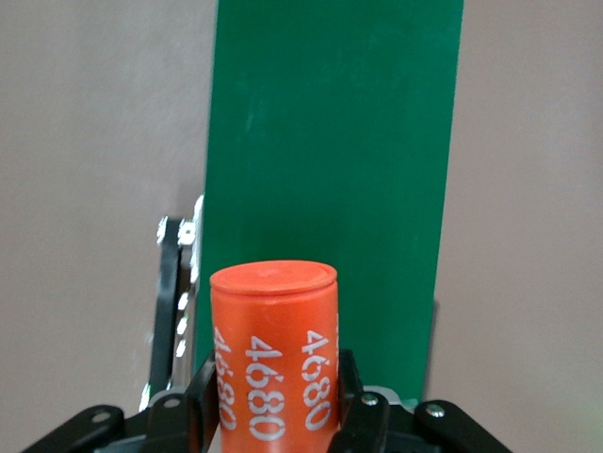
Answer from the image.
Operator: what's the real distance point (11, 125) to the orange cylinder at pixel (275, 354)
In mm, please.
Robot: About 252 mm apart.
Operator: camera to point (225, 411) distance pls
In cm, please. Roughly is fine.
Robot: Estimated at 13 cm.
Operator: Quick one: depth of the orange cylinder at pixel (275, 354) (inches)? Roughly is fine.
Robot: 5 in from the camera.
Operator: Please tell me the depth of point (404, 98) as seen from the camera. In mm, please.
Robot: Looks like 220 mm.
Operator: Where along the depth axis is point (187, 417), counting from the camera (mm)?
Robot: Estimated at 106 mm.
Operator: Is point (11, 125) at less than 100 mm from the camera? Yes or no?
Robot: no
